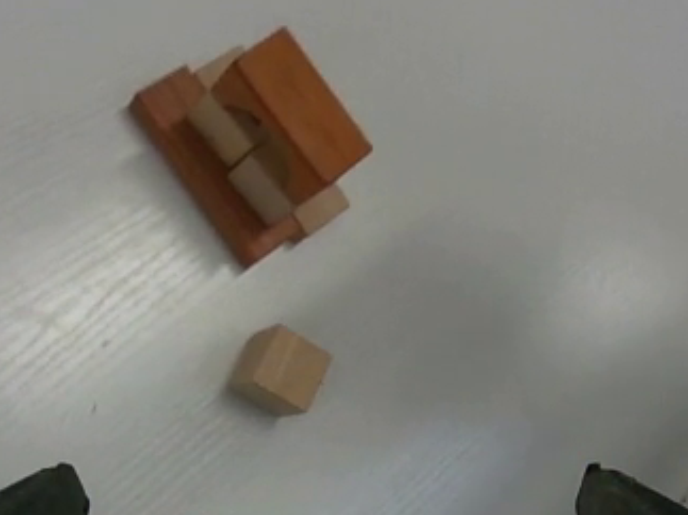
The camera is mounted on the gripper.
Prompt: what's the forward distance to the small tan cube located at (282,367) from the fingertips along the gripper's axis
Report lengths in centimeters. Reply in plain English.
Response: Along the tool axis, the small tan cube located at (282,367) sits beyond the tool tip by 15.7 centimeters.

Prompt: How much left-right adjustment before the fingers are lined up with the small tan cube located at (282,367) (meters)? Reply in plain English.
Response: Relative to the jaws, the side-to-side position of the small tan cube located at (282,367) is 0.027 meters to the left.

